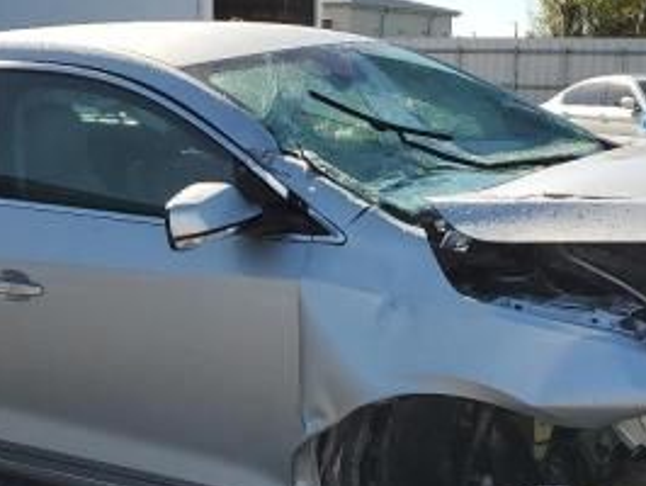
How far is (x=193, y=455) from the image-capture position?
3491 millimetres

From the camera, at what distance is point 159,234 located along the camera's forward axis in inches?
139

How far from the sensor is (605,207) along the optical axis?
307cm

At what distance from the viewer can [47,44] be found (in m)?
3.96

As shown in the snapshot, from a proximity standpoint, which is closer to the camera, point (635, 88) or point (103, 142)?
point (103, 142)

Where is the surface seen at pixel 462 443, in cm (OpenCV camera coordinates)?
(36, 52, 320)

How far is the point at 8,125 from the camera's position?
12.9 feet

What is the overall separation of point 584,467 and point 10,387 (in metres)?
1.76

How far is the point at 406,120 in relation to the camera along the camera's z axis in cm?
400

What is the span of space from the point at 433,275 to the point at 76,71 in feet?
4.55

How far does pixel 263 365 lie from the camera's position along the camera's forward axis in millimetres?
3311

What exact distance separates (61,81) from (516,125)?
1.60m

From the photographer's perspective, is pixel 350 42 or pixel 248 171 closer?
pixel 248 171

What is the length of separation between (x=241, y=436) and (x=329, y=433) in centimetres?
25

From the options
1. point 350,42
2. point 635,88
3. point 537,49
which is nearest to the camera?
point 350,42

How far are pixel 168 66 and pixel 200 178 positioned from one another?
1.32ft

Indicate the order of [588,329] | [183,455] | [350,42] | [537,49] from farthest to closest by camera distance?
[537,49] > [350,42] > [183,455] > [588,329]

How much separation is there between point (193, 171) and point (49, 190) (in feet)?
1.72

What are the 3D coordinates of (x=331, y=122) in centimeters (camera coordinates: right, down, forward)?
(2, -36, 376)

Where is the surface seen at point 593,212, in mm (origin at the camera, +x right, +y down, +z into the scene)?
(665, -73, 3065)

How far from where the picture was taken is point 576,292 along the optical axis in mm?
3188

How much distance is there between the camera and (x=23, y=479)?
4049 mm
